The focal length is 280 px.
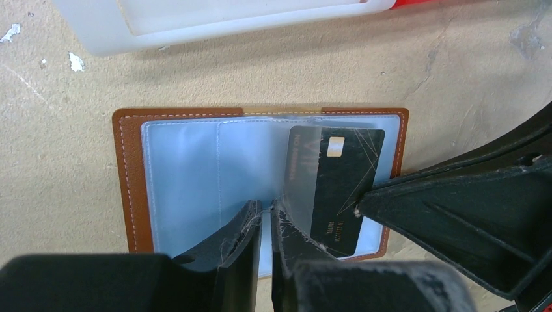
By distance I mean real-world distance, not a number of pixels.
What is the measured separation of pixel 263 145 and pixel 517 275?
133 mm

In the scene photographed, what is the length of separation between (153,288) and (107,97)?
118 mm

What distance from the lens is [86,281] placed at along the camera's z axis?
0.031 m

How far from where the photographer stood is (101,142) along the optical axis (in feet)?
0.412

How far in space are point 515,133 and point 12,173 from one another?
230mm

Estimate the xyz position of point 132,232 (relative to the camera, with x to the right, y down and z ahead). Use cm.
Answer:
(-7.4, 3.7, 14.0)

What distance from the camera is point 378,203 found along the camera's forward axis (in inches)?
6.13

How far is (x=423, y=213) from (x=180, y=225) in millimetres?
128

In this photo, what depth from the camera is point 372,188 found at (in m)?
0.167

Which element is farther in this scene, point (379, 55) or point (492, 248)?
point (379, 55)

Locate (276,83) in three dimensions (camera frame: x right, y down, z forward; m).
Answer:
(-0.002, -0.039, 0.144)

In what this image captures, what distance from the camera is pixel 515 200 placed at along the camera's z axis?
0.409 feet

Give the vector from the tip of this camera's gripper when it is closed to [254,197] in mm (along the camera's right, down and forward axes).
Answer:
(-7, -3, 7)

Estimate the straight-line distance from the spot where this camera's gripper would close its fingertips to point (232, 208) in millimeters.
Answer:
20

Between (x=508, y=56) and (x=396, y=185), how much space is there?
132mm

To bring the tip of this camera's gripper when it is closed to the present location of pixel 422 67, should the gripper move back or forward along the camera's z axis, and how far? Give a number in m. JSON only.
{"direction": "forward", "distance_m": 0.022}

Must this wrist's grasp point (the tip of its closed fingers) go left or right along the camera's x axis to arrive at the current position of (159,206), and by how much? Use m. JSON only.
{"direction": "left", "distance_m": 0.053}

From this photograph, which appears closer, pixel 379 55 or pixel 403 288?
pixel 403 288

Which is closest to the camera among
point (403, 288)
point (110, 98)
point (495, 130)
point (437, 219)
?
point (403, 288)

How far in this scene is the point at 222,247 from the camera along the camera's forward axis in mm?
83

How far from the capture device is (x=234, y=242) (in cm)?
8.6

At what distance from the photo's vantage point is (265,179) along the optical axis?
0.154 meters

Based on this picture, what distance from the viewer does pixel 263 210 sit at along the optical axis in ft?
0.519

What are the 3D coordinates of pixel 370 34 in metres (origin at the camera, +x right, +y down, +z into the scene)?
(0.050, -0.069, 0.154)

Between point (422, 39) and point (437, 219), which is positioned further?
point (422, 39)

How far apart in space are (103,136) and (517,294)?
201 millimetres

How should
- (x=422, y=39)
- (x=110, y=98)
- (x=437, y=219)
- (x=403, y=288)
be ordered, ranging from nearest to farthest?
(x=403, y=288), (x=110, y=98), (x=437, y=219), (x=422, y=39)
